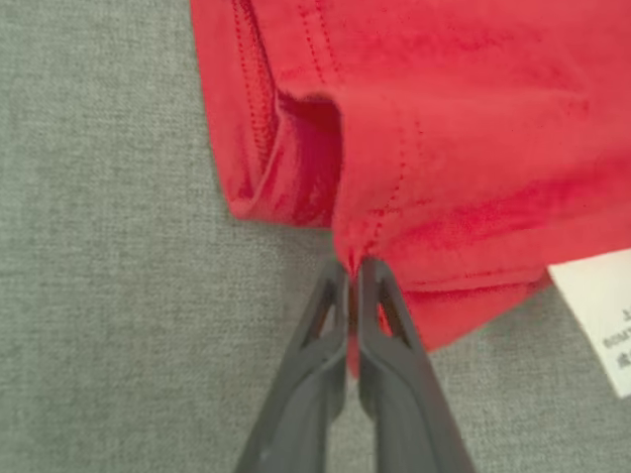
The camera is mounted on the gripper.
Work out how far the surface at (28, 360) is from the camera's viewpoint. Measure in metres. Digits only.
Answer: 0.107
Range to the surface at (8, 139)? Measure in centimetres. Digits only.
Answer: 11.7
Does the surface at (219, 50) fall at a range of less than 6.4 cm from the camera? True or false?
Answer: False
